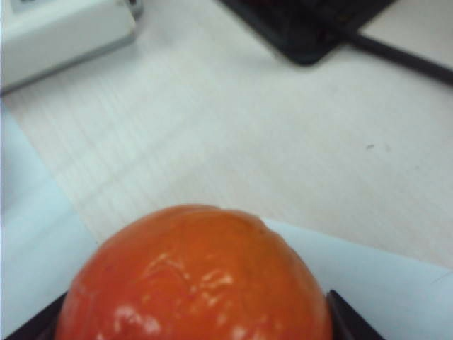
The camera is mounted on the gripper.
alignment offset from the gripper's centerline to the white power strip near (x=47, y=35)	left by 0.084 meters, up by 0.055 meters
